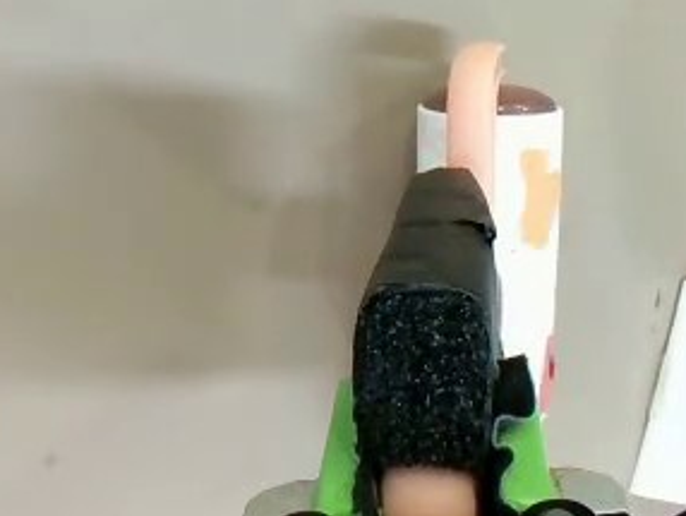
true distance the spot at column 423, row 418 to the spot at column 411, row 332: 1.2 cm
Euclidean the spot at column 586, row 421–the spot at column 277, row 418: 14.5 cm
the spot at column 284, row 195 / the spot at column 310, row 315 distance: 4.0 cm
farther target (the spot at column 423, row 418, the spot at column 277, row 418): The spot at column 277, row 418
the spot at column 284, row 195 depth value: 25.7 cm
